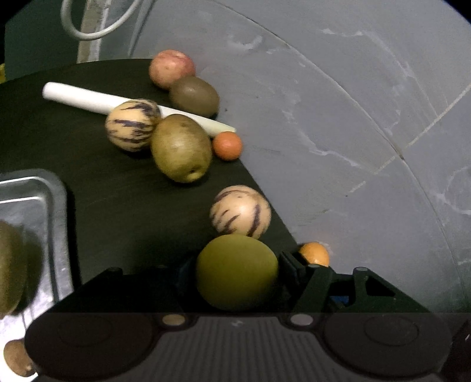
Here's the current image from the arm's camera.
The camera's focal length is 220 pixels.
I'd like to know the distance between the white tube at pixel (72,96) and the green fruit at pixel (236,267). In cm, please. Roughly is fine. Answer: About 24 centimetres
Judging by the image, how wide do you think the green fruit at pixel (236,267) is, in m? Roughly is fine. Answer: About 0.05 metres
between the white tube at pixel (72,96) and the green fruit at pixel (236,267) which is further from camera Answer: The white tube
